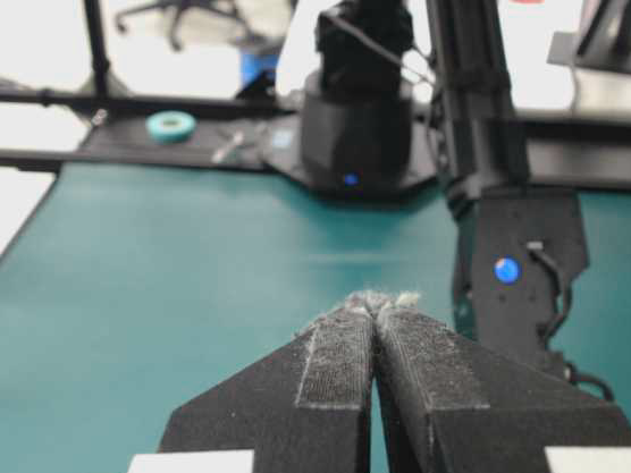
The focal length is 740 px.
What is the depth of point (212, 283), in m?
0.618
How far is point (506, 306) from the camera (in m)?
0.356
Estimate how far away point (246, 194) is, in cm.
73.6
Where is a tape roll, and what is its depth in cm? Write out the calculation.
Pixel: (171, 124)
Edges: (146, 127), (194, 127)
Size in the image = 194 - 146 = 48 px
Actual size ~ 5.2 cm
Depth = focal length * actual size / size in the image = 740 * 5.2 / 48 = 80.2 cm
